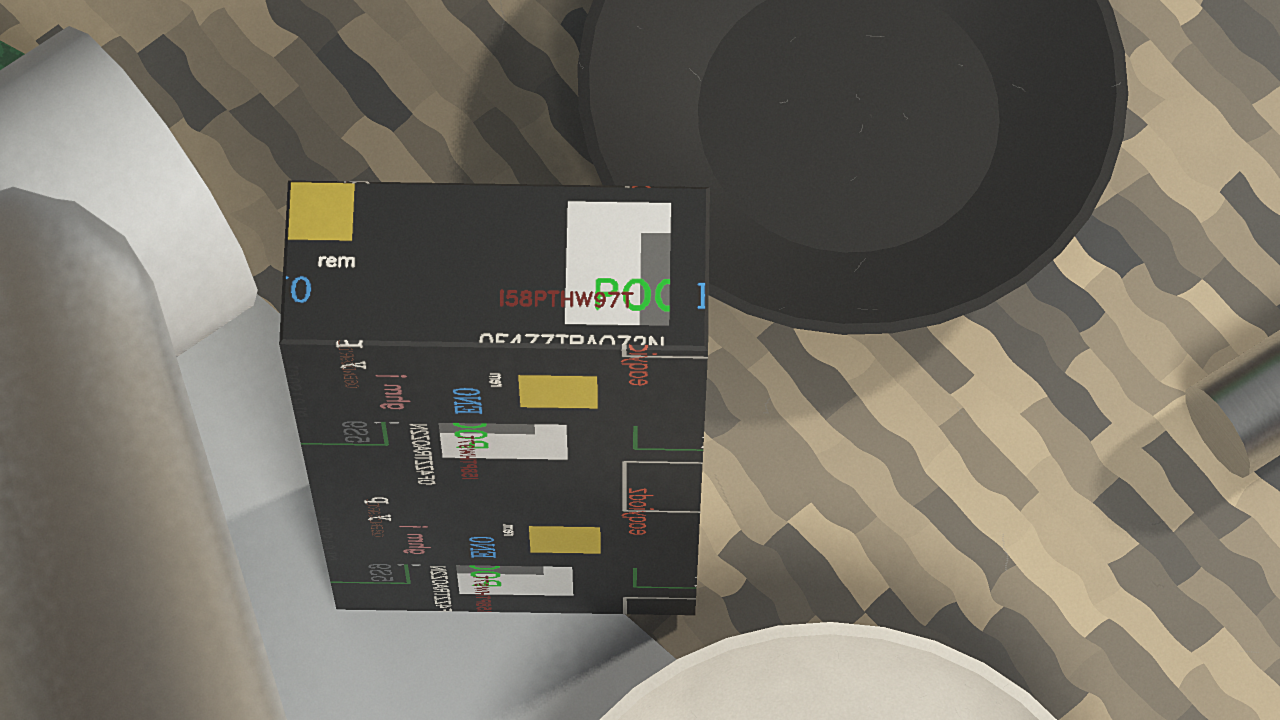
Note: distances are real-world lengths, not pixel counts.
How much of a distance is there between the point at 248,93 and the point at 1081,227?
8.70 inches

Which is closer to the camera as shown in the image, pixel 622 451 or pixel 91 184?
pixel 91 184

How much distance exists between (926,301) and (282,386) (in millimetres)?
165

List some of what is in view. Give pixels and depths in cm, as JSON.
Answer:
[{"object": "box", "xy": [501, 391], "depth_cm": 85.8}]

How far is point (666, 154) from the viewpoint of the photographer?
1038 millimetres

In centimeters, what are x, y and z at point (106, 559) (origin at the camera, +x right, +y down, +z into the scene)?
(-7.9, 2.9, 59.4)

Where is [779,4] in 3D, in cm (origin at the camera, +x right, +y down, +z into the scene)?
(3.7, -9.4, 106.1)

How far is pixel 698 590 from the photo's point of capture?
1005 millimetres

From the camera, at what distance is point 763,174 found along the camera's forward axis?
104.3cm

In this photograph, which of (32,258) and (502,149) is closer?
(32,258)

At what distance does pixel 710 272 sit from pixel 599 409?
15.2 centimetres

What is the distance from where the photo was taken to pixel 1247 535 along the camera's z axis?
3.315 feet

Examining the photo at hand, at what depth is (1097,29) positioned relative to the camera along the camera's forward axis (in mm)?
1038

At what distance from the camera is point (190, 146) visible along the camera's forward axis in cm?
105.0

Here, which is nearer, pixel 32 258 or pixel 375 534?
pixel 32 258

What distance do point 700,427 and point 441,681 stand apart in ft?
0.48

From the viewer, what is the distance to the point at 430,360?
33.17 inches

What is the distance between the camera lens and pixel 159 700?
1.834 ft
